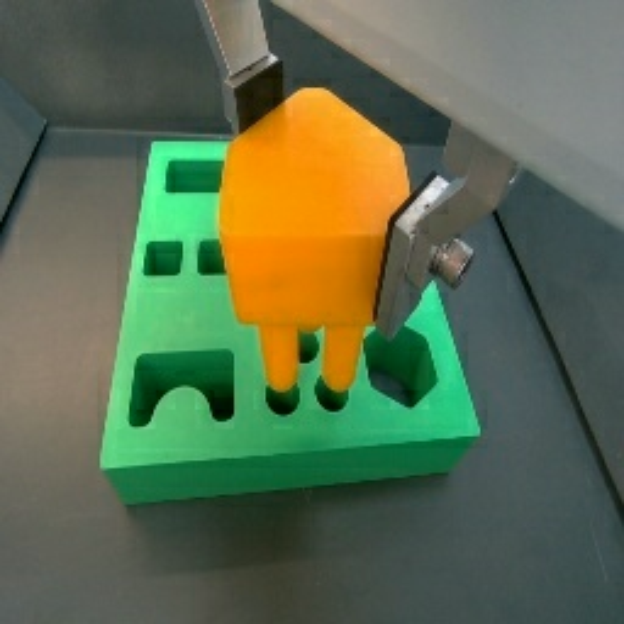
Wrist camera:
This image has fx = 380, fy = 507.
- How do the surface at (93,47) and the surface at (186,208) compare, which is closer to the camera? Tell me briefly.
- It looks like the surface at (186,208) is nearer.
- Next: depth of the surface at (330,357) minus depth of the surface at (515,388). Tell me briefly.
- About -140 mm.
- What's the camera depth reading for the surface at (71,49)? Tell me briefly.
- About 379 mm.
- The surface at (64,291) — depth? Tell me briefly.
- About 317 mm.
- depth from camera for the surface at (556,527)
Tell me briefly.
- Roughly 268 mm.
